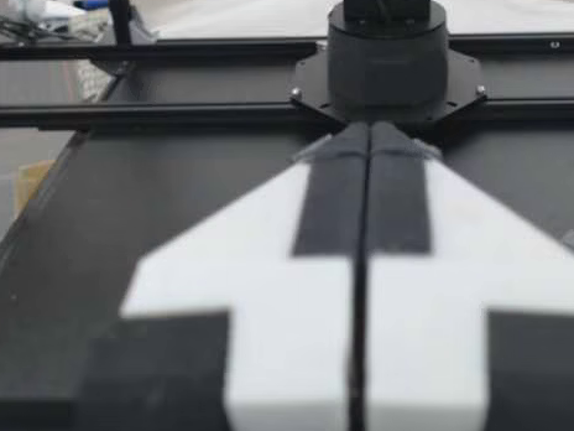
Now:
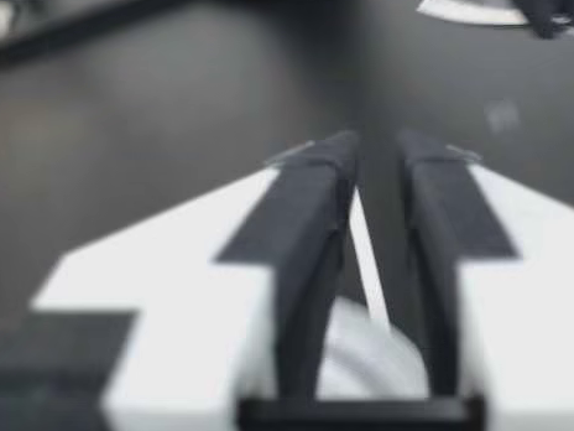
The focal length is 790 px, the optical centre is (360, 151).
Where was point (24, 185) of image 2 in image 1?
[79, 266]
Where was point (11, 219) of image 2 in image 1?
[58, 299]
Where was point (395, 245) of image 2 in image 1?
out of view
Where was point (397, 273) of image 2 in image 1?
out of view
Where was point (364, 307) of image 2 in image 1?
out of view
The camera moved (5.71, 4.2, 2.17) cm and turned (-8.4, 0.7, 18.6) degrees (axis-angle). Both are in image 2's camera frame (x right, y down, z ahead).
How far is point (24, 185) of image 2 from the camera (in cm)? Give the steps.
Match in image 1: (79, 266)
Lens distortion: small
Without the rotation = (79, 266) rotated by (8.4, -0.7, -18.6) degrees = (106, 235)
Shift in x = 106 - 24 = 82 px
Pixels from centre = 106 - 360 = -254 px
Depth = (focal length * move right - pixels from centre * move ahead) / shift = (790 * 5.71 - (-254) * 2.17) / 82 = (4510.9 - (-551.18)) / 82 = 5062.08 / 82 = 61.7 cm
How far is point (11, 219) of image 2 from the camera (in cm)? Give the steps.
Match in image 1: (58, 299)
Lens distortion: small
Without the rotation = (58, 299) rotated by (8.4, -0.7, -18.6) degrees = (98, 272)
Shift in x = 98 - 11 = 87 px
Pixels from centre = 98 - 360 = -262 px
Depth = (focal length * move right - pixels from centre * move ahead) / shift = (790 * 5.71 - (-262) * 2.17) / 87 = (4510.9 - (-568.54)) / 87 = 5079.44 / 87 = 58.4 cm
